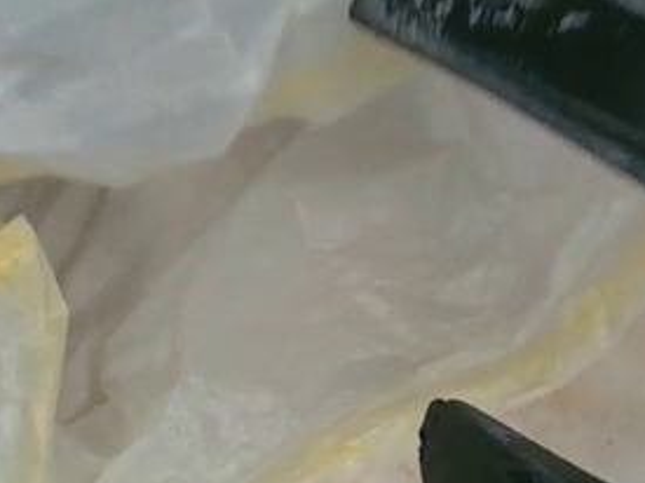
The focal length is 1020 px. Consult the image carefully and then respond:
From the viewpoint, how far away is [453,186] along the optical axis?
42.9 cm

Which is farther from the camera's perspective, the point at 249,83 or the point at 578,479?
the point at 249,83

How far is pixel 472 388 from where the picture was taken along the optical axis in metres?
0.419

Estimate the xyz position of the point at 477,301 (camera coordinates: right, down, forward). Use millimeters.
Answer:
(60, 25, 426)

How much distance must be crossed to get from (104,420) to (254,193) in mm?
113

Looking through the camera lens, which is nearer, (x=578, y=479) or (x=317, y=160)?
(x=578, y=479)

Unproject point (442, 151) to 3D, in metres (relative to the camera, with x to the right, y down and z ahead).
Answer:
(0.046, -0.037, 0.436)

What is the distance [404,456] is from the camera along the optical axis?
409 mm

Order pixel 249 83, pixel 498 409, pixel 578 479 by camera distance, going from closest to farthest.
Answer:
pixel 578 479 < pixel 249 83 < pixel 498 409

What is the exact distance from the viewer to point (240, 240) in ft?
1.388

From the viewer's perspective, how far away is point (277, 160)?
1.422ft

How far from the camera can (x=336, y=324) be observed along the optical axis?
0.418 m

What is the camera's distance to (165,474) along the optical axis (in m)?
0.395

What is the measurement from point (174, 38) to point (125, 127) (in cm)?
2.1

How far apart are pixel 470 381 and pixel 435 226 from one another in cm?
6.3

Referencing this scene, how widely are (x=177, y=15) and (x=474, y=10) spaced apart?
5.6 cm

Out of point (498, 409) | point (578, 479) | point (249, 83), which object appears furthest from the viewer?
point (498, 409)

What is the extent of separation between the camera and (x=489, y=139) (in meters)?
0.439

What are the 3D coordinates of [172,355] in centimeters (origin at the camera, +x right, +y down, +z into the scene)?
(-6.2, 4.6, 40.8)

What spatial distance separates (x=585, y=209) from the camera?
43.5cm

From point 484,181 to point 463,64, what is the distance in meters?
0.248

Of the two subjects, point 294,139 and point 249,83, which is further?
point 294,139
